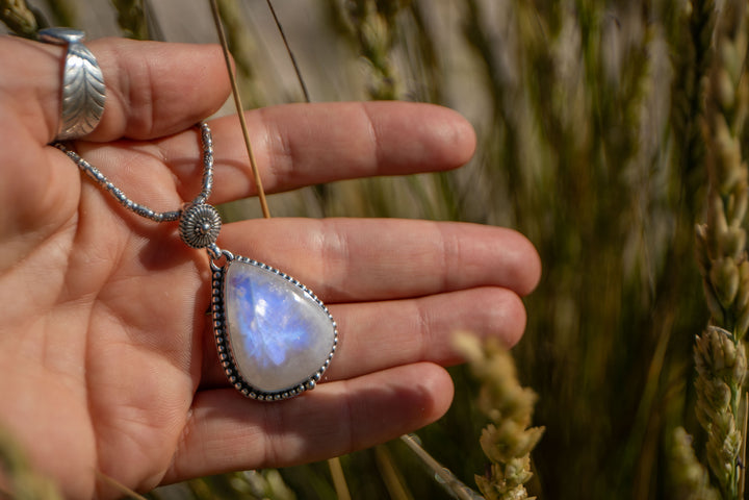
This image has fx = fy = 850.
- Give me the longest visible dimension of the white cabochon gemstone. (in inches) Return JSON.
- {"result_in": 1.3}
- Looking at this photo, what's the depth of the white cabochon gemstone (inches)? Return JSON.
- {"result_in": 7.7}
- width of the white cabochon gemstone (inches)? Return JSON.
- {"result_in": 0.9}
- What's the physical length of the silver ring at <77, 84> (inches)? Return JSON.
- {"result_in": 0.9}
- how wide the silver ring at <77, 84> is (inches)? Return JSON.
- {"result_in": 0.3}
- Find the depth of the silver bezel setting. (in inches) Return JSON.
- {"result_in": 7.5}
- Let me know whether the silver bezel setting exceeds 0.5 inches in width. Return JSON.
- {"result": true}
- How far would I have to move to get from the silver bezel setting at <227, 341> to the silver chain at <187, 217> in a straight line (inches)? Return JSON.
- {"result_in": 1.1}
